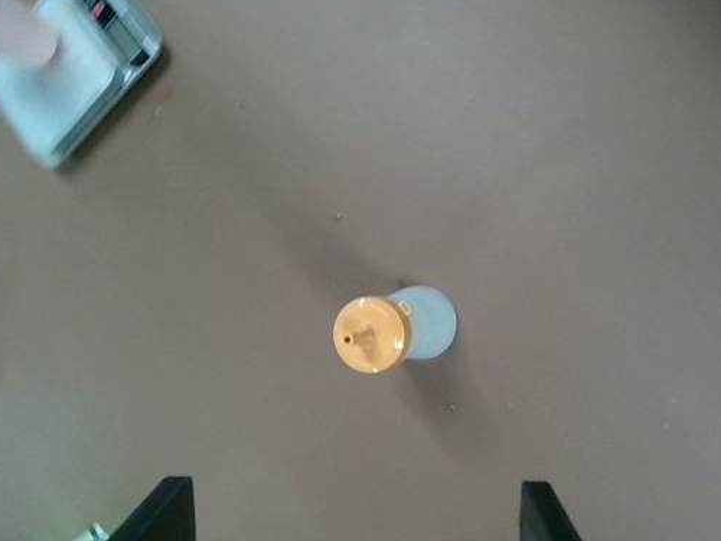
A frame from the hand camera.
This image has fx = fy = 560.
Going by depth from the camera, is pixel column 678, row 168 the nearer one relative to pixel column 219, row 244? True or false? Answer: true
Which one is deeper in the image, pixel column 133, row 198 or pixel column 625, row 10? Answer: pixel column 133, row 198
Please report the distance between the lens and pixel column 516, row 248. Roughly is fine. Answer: about 511 mm
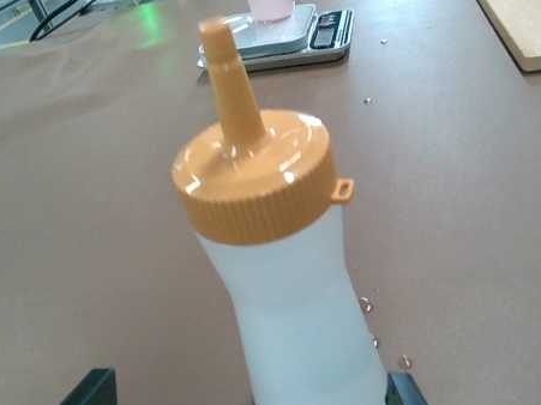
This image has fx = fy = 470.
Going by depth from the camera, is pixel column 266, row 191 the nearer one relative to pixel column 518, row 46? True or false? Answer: true
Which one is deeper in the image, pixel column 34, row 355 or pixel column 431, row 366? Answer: pixel column 34, row 355
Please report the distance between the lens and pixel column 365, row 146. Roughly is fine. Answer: about 424 mm
